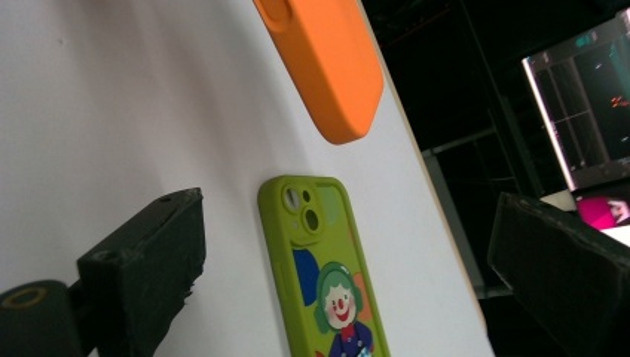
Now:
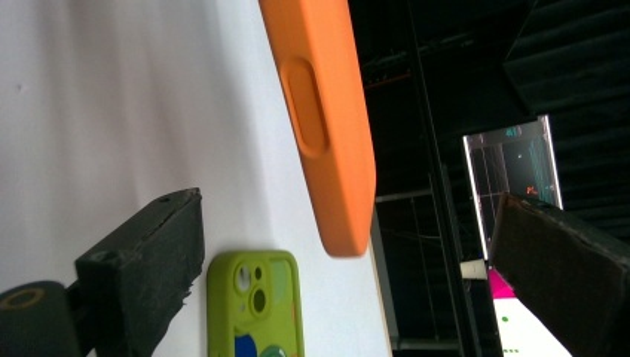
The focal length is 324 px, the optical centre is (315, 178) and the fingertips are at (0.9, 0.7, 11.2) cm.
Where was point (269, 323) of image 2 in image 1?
[326, 241]
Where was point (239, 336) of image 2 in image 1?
[297, 250]
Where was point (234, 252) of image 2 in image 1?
[278, 177]
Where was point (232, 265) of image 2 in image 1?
[278, 186]
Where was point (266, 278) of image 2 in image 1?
[316, 201]
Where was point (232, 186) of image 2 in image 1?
[259, 131]
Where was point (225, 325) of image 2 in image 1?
[281, 238]
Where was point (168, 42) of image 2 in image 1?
out of view
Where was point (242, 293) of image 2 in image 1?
[293, 212]
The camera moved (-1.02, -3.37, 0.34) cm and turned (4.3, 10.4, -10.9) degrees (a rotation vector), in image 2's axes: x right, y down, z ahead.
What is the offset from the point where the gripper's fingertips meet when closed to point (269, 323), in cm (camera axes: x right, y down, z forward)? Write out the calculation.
Same point in image 1: (326, 241)
Lens distortion: small
Without the rotation = (326, 241) rotated by (-4.3, -10.4, 10.9) degrees = (252, 263)
Shift in y = 263 − 323 = -60 px
Pixels from centre = 263 − 178 = 85 px
Depth = (focal length × move down − pixels from centre × move ahead) ÷ shift = (324 × (-3.37) − 85 × 0.34) ÷ (-60) = (-1091.88 − 28.9) ÷ (-60) = -1120.78 ÷ (-60) = 18.7 cm
Right of the camera = (x − centre x) × depth ÷ focal length = (269 − 315) × 18.7 ÷ 324 = -2.7 cm
Down from the camera = (y − centre y) × depth ÷ focal length = (323 − 178) × 18.7 ÷ 324 = 8.4 cm
Offset = (right, down, depth) − fingertips = (-2.7, 8.4, 18.7) − (0.9, 0.7, 11.2) = (-3.6, 7.7, 7.5) cm
Between the fingers? no
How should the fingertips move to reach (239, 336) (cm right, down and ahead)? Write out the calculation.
Same point in image 1: (297, 250)
Lens distortion: small
Without the rotation = (297, 250) rotated by (-4.3, -10.4, 10.9) degrees = (220, 268)
Shift in y = 268 − 336 = -68 px
Pixels from centre = 268 − 178 = 90 px
Depth = (focal length × move down − pixels from centre × move ahead) ÷ shift = (324 × (-3.37) − 90 × 0.34) ÷ (-68) = (-1091.88 − 30.6) ÷ (-68) = -1122.48 ÷ (-68) = 16.5 cm
Right of the camera = (x − centre x) × depth ÷ focal length = (239 − 315) × 16.5 ÷ 324 = -3.9 cm
Down from the camera = (y − centre y) × depth ÷ focal length = (336 − 178) × 16.5 ÷ 324 = 8.0 cm
Offset = (right, down, depth) − fingertips = (-3.9, 8.0, 16.5) − (0.9, 0.7, 11.2) = (-4.8, 7.3, 5.3) cm
Between the fingers? no
